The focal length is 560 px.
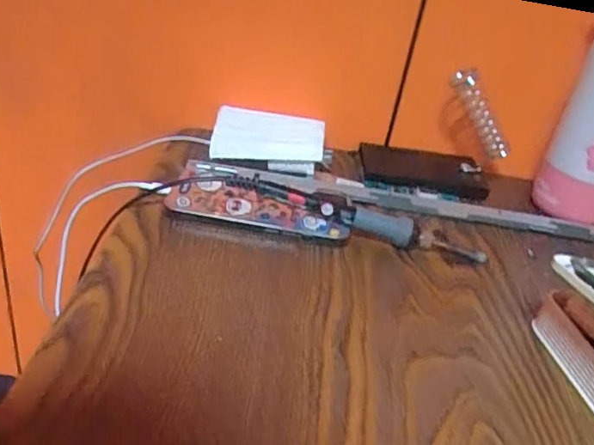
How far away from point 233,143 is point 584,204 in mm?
287

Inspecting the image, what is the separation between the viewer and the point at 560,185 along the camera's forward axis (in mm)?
458

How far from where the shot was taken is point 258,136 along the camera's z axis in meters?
0.48

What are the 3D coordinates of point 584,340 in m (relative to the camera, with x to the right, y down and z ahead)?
(0.162, 0.067, 0.327)

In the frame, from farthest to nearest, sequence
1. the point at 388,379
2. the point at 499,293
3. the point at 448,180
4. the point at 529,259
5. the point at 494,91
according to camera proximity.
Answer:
the point at 494,91 > the point at 448,180 > the point at 529,259 > the point at 499,293 > the point at 388,379

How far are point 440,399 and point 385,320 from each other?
57 millimetres

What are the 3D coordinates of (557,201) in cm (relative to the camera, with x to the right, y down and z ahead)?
(20.8, -1.7, 46.2)

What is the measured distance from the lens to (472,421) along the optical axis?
0.967 ft

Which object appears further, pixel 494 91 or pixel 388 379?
pixel 494 91

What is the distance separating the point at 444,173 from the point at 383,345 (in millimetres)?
209

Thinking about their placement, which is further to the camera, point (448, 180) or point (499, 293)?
point (448, 180)

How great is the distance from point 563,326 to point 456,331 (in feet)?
0.20

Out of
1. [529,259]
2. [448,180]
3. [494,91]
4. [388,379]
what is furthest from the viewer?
[494,91]

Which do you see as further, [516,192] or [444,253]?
[516,192]

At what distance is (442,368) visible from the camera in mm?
323

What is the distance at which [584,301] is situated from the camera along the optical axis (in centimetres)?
32.8

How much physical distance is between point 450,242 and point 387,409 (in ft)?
0.53

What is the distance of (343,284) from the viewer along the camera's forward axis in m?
0.36

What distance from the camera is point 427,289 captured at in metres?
0.38

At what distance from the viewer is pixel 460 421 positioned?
294 millimetres

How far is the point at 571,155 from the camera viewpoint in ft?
1.46

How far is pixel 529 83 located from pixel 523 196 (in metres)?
0.16

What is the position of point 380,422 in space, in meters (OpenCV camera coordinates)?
(0.042, 0.101, 0.286)
